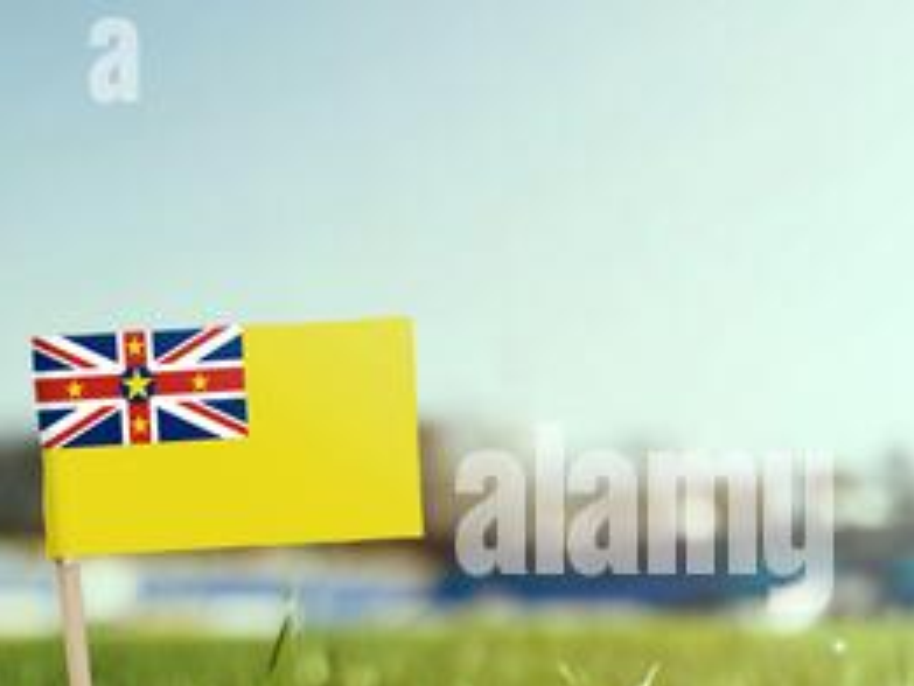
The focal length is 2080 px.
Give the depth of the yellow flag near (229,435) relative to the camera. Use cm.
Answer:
Measured from the camera, the yellow flag near (229,435) is 19 cm away.
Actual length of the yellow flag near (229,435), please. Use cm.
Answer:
Physically, the yellow flag near (229,435) is about 3 cm in length.
